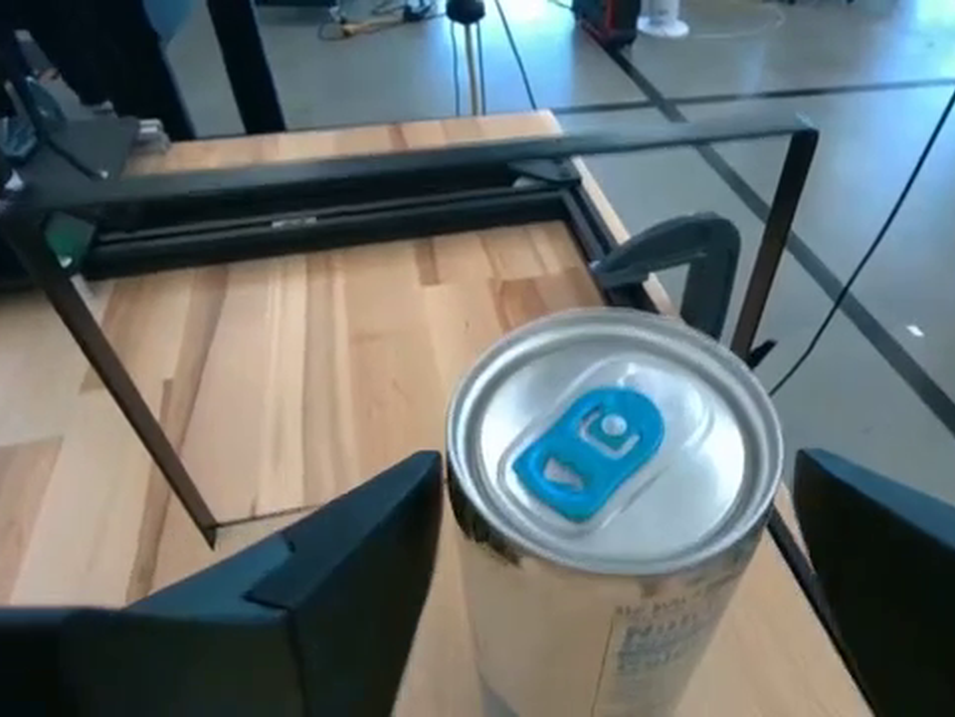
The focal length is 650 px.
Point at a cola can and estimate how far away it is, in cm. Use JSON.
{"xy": [617, 437], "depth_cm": 10.1}
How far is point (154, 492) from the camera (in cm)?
29.6
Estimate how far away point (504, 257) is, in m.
0.437
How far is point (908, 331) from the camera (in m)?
1.704
